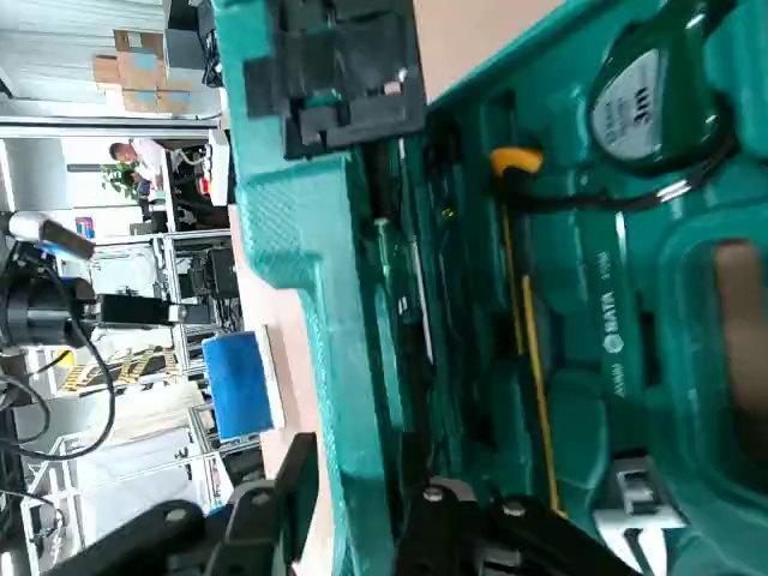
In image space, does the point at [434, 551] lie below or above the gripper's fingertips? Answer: below
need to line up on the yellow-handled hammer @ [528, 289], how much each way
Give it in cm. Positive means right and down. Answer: +9.4, -4.0
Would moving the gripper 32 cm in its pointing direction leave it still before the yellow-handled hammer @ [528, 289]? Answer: no
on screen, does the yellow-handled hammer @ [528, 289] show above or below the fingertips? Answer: above
